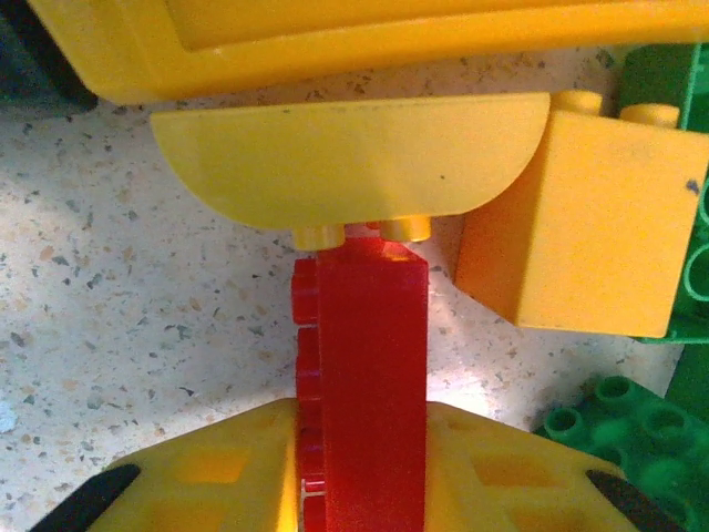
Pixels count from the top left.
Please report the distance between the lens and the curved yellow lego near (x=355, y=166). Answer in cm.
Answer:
about 6.9cm
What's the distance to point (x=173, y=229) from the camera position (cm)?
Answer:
about 9.7cm
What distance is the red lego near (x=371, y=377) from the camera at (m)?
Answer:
about 0.074m
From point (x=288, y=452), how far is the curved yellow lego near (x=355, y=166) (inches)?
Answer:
about 1.9in
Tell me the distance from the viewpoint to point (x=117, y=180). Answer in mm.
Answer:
about 94mm
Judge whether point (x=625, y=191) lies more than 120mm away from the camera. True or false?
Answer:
false
